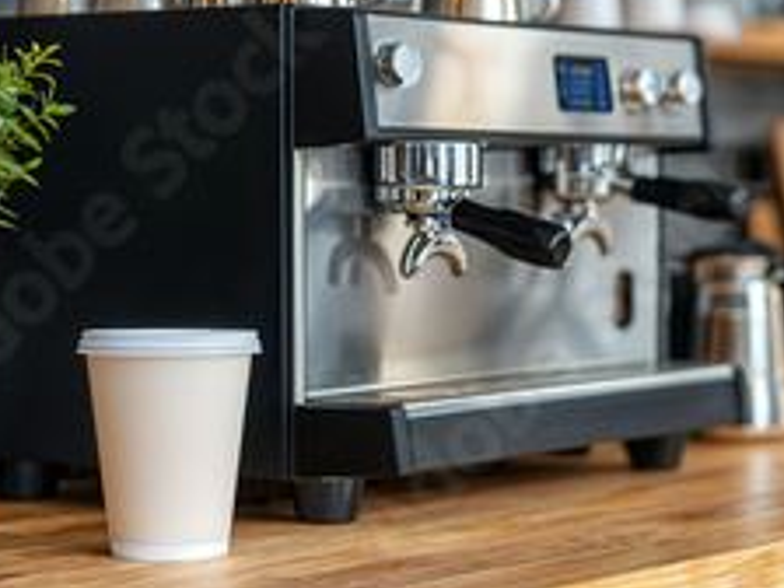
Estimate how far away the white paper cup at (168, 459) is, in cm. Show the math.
Opposite edges: (168, 328), (168, 561)
True size ≈ 14.2 cm
Size in the image = 561 − 328 = 233 px
Focal length ≈ 2080 px
Distance = focal length × true size ÷ size in the image = 2080 × 14.2 ÷ 233 = 126.8 cm
